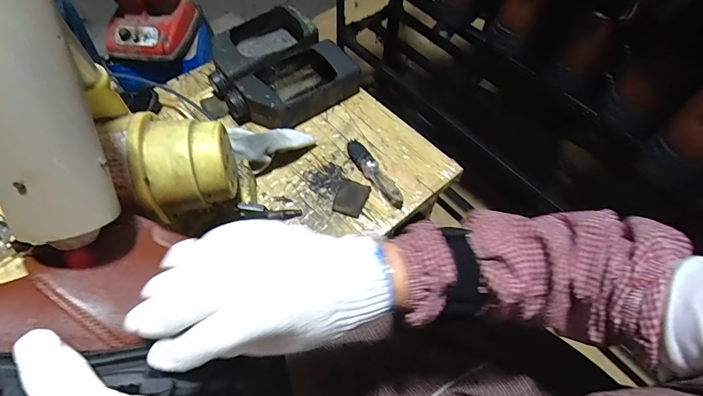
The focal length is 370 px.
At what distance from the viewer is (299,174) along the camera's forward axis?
24.08 inches

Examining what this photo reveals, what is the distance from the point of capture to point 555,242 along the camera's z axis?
0.283m

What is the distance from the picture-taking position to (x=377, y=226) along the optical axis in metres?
0.563

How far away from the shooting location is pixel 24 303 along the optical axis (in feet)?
0.800

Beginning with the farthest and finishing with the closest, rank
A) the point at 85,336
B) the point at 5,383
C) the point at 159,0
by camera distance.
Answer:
1. the point at 159,0
2. the point at 85,336
3. the point at 5,383

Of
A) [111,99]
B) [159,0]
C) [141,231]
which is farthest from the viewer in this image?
[159,0]

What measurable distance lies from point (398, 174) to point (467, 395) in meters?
0.329

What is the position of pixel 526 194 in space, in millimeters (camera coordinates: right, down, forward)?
(494, -10, 1045)

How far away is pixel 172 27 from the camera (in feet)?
3.058

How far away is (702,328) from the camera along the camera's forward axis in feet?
0.740

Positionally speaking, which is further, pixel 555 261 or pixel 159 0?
pixel 159 0

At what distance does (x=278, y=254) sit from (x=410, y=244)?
99 mm

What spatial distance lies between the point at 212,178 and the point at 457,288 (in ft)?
0.876

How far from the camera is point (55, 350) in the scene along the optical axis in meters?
0.223

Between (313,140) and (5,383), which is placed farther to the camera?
(313,140)

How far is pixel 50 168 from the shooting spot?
229mm

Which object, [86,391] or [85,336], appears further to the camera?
[85,336]

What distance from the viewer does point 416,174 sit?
61.4cm

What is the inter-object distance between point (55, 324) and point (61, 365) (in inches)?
1.43

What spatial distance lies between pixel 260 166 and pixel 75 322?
36.1 centimetres

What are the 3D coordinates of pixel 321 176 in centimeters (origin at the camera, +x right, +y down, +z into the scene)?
(-5.0, -3.5, 60.8)

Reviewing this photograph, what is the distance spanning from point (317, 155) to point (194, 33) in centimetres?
63.6

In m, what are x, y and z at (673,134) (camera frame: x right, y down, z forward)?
(0.438, -0.087, 0.504)
